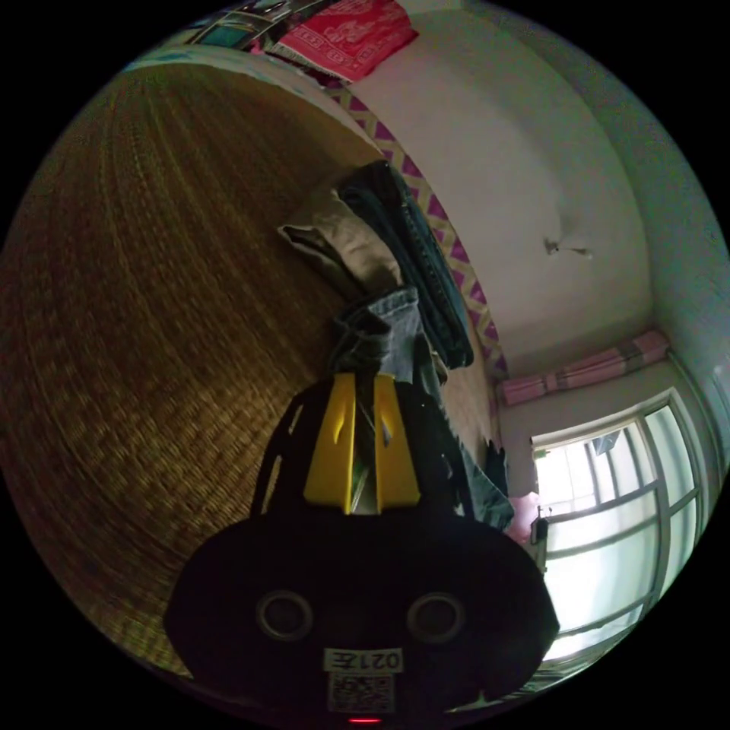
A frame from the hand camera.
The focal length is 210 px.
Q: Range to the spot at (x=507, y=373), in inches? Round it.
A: 93 in
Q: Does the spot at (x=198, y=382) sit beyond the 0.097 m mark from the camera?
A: Yes
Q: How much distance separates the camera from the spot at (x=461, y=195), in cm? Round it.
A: 140 cm
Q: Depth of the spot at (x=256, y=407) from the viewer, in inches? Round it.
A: 7 in
